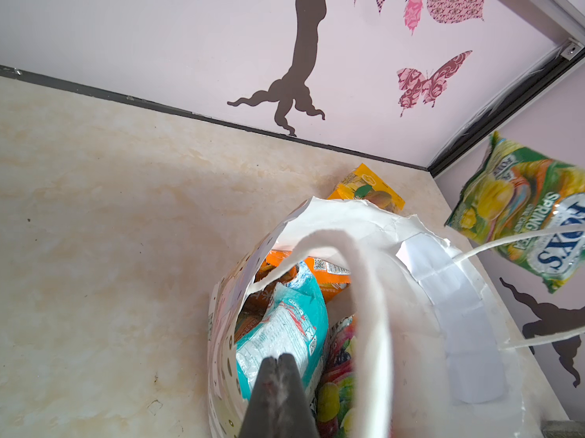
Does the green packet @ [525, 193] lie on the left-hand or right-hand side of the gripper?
Looks like right.

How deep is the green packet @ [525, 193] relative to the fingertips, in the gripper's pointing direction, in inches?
8.3 in ahead.

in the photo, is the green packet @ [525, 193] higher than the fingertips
Yes.

